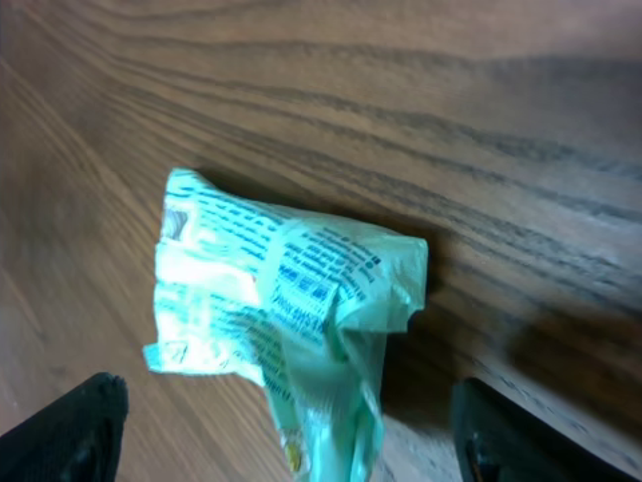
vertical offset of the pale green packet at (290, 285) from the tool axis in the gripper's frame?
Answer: Go 21 millimeters up.
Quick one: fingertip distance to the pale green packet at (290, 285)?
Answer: I'd put it at 25 millimeters.
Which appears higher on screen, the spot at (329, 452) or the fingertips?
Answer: The fingertips are higher in the image.
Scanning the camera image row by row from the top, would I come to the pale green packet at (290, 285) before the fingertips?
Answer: Yes.
